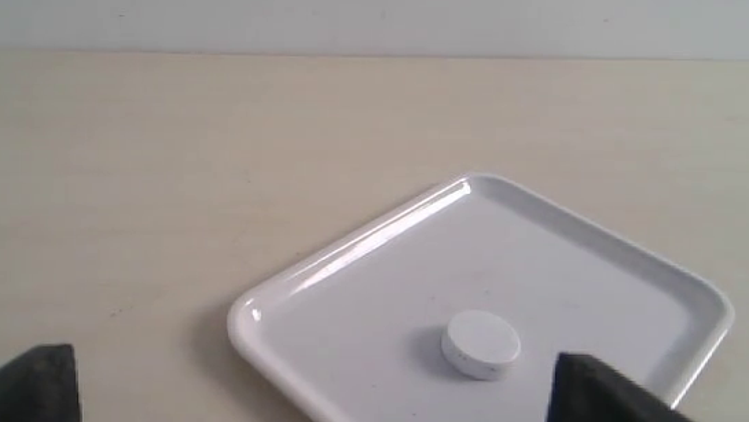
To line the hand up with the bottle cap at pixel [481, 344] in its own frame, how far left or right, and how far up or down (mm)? 86 millimeters right and 116 millimeters down.
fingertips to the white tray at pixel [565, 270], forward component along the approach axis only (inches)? 11.8 inches.
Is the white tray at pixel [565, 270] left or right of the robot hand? Right.
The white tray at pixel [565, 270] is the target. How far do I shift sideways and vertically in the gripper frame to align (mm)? 160 millimeters right and 113 millimeters down.
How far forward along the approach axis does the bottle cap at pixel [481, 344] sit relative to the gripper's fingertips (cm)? 21.1 centimeters.
